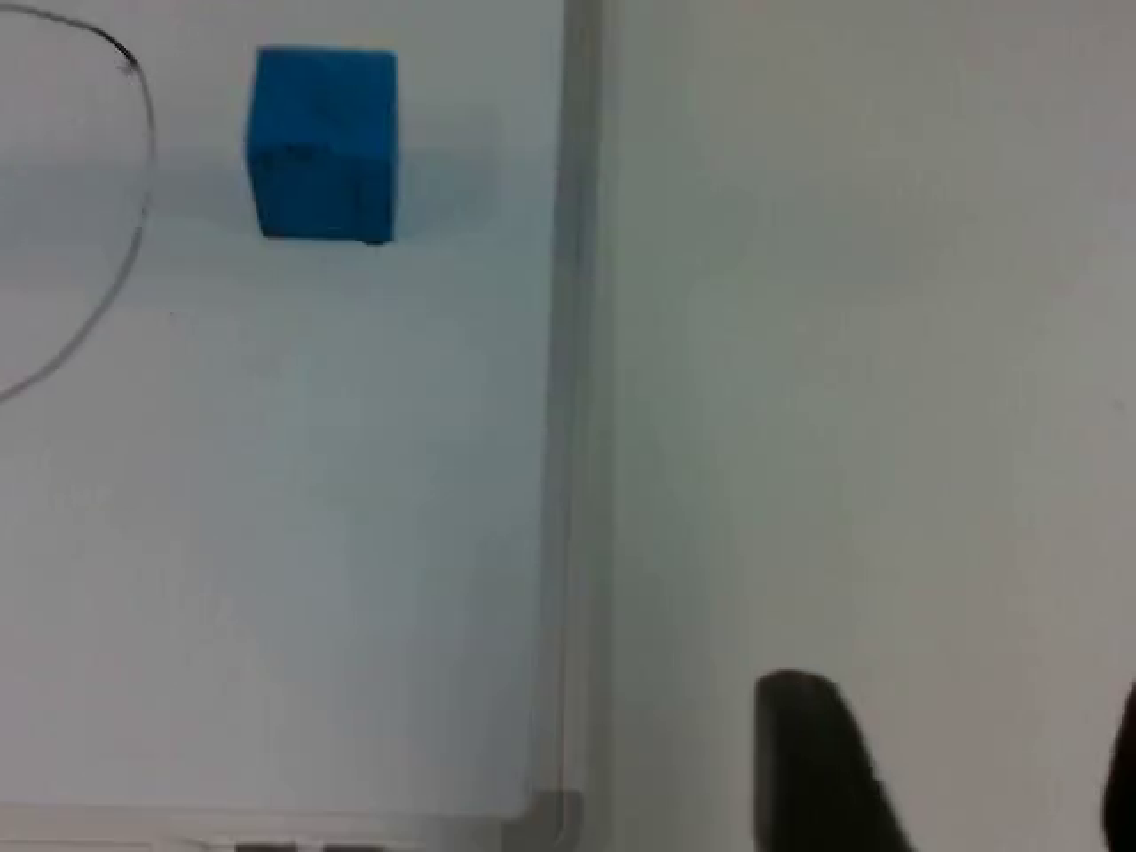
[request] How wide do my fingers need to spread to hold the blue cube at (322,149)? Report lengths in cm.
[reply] 5.0
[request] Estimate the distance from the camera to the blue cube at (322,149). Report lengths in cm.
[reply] 37.1
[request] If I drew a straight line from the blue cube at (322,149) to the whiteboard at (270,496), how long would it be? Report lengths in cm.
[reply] 11.9
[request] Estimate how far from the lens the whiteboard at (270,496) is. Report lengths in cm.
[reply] 36.5
